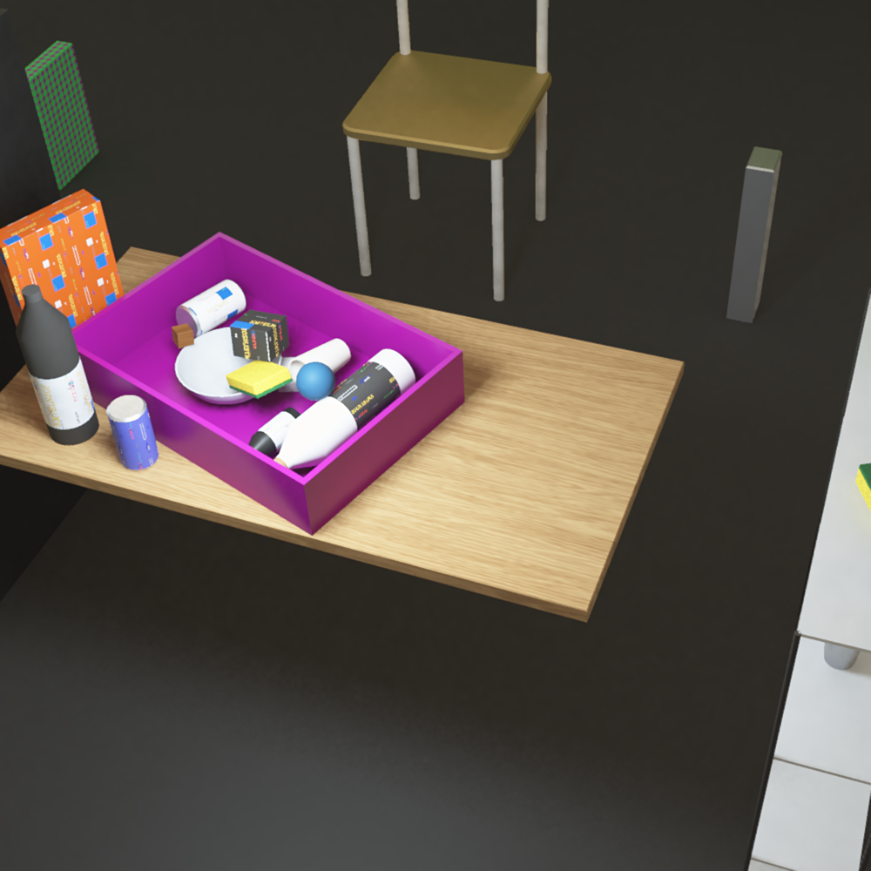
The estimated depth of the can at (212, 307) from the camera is 251 cm.
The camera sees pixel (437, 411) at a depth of 238 cm.
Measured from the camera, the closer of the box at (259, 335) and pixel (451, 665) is the box at (259, 335).
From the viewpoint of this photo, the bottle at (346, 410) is 232 cm away.
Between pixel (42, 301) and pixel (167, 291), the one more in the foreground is pixel (42, 301).
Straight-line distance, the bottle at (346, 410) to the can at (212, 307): 37 cm.
